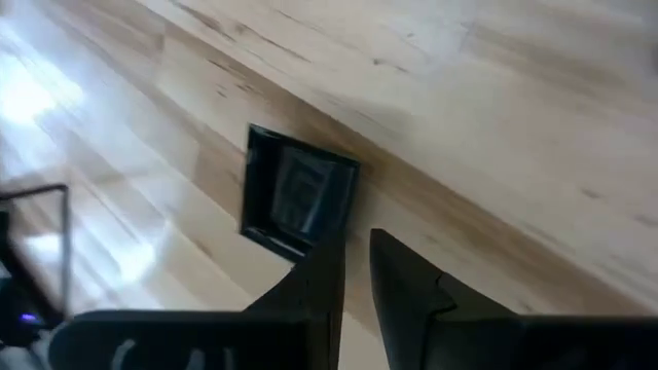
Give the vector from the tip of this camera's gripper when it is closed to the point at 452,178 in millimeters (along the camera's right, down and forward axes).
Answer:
(39, -23, 25)

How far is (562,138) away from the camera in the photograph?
0.369 ft

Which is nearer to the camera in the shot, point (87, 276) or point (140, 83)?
point (140, 83)

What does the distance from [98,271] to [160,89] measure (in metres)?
0.230

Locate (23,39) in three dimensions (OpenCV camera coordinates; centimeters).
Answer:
(-29.1, -14.0, 31.2)

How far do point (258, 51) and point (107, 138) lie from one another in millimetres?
180

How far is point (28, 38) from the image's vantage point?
0.306 m

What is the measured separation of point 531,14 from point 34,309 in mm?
596

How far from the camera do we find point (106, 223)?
0.304 meters

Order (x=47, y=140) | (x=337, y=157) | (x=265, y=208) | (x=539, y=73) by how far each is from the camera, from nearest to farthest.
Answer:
1. (x=539, y=73)
2. (x=337, y=157)
3. (x=265, y=208)
4. (x=47, y=140)

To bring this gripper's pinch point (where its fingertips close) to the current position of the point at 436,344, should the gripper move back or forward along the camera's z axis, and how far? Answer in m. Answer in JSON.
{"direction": "back", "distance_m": 0.052}

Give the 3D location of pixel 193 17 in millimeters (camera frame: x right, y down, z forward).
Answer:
(-79, -98, 190)

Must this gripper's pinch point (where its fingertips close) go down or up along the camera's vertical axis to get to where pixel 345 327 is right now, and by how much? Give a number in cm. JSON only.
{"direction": "down", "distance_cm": 5.7}

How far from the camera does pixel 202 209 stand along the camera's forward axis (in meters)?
0.225

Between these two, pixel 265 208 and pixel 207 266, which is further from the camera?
pixel 207 266

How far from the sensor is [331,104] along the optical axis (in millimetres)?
156

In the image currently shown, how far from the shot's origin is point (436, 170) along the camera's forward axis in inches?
5.40

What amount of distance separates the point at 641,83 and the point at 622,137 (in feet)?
0.053

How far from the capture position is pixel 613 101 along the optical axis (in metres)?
0.104

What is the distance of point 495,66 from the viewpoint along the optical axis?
4.66 inches

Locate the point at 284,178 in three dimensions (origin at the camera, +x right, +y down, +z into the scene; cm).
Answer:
(-2.4, -0.5, 17.0)

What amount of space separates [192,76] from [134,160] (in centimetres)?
10.0

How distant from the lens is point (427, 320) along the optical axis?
0.061 meters

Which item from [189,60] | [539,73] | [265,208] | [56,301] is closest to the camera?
[539,73]

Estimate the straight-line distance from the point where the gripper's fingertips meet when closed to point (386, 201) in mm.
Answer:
47

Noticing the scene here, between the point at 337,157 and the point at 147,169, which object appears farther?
the point at 147,169

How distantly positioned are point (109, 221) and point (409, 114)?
29.2 centimetres
